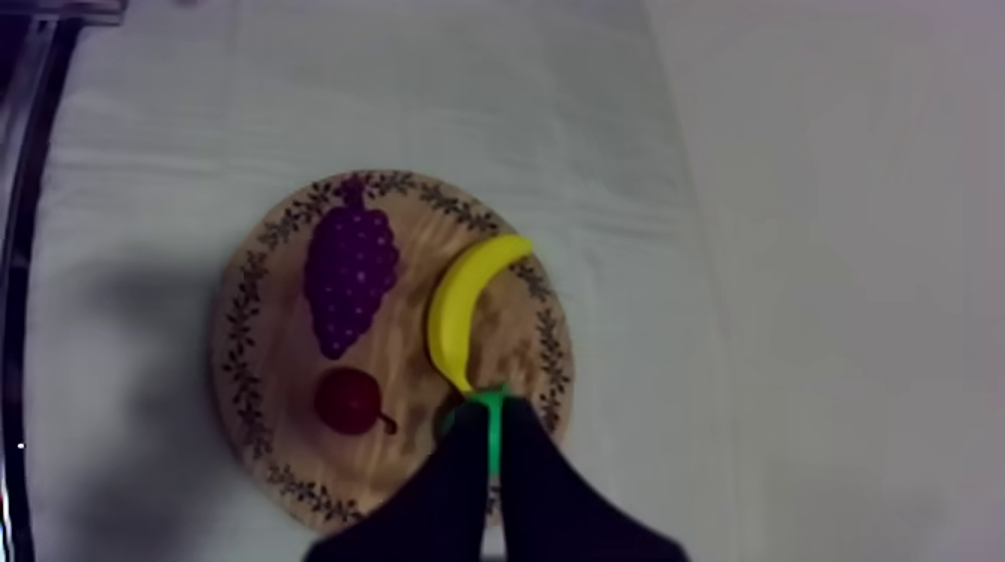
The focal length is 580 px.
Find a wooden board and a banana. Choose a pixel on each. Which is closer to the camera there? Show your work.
Wooden board: at (329, 473), depth ≈ 40.6 cm
Banana: at (479, 262), depth ≈ 48.8 cm
Depths: 40.6 < 48.8
Closer to the camera: wooden board
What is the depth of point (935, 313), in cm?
49.1
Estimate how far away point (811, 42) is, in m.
0.61
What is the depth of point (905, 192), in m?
0.52
